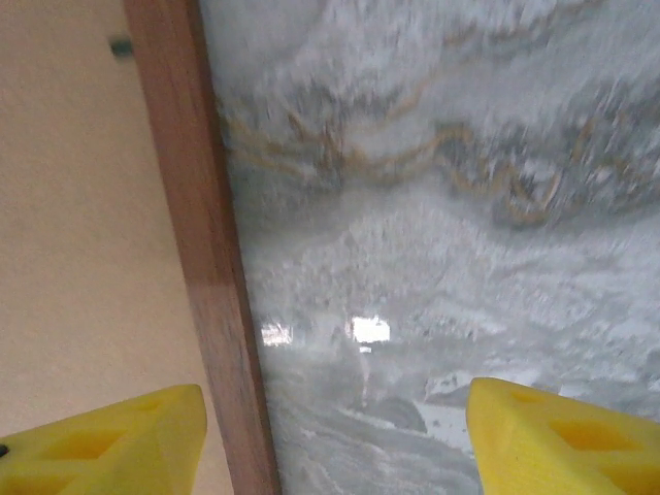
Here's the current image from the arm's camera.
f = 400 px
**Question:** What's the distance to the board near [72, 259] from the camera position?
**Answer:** 4.9 inches

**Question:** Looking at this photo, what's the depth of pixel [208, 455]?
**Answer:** 6.1 inches

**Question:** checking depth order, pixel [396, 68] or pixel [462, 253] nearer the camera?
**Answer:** pixel [396, 68]

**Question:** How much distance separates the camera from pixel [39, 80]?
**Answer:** 4.3 inches

